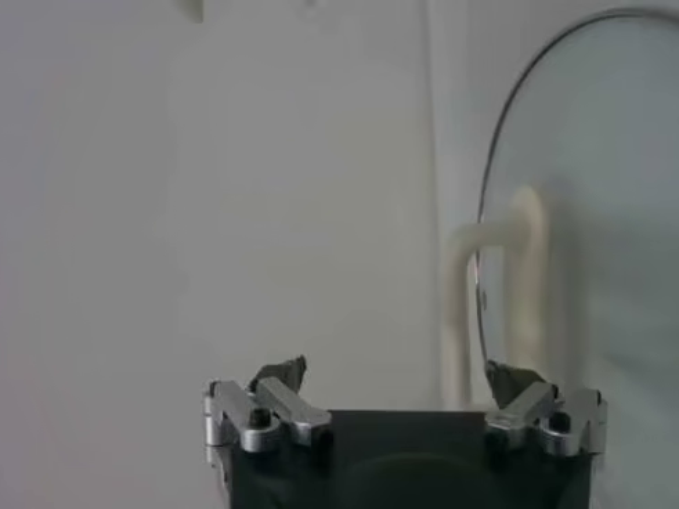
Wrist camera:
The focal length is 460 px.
1. How far does the spot at pixel x=361, y=206 lie from the point of view of this shot?
around 20.0 in
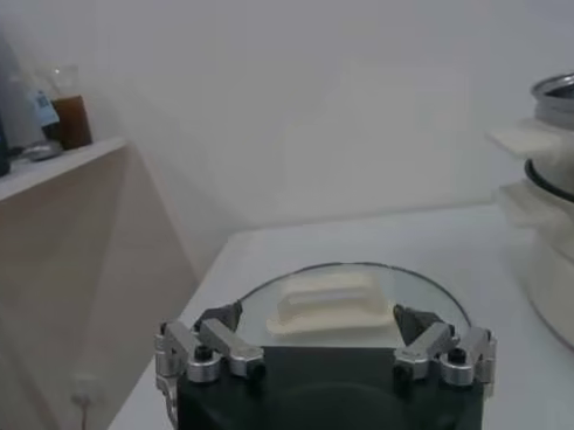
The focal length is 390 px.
2. How far does the spot at pixel x=461, y=91 lie from the point of view of this shot?
around 22.4 in
